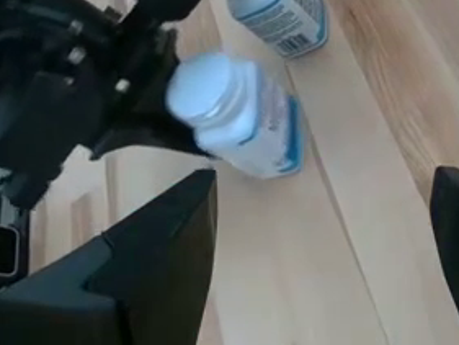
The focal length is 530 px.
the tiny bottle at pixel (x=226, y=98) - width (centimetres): 5
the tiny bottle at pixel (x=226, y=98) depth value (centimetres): 27
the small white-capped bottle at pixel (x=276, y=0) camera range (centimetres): 31
